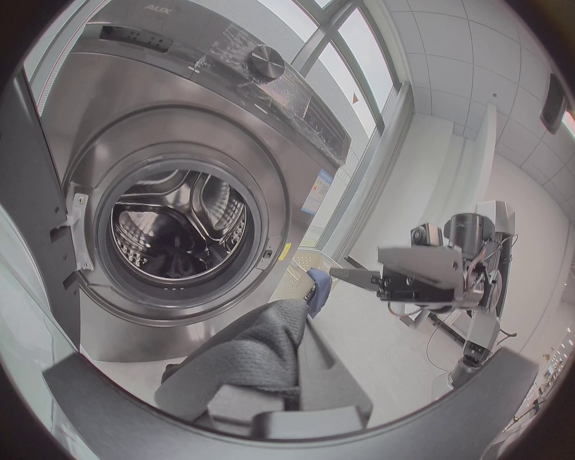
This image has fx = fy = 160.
- nearer item, point column 323, row 210 vs point column 199, row 335: point column 199, row 335
- point column 362, row 307 distance from viewpoint: 126.8 cm
- point column 358, row 263 ↔ point column 323, row 210 distance: 108.9 cm
- distance between point column 362, row 307 and point column 199, row 335: 138.1 cm
- true distance point column 228, row 178 to point column 177, row 125: 11.0 cm
- depth at point column 228, row 178: 23.5 cm
- distance from camera to point column 376, row 324: 108.5 cm
- distant one of point column 177, row 125, point column 358, row 263: point column 358, row 263
